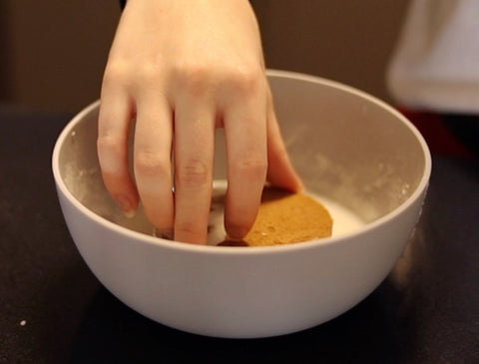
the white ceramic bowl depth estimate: 0.374 metres
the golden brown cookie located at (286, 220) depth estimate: 0.467 metres
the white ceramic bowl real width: 0.152 metres
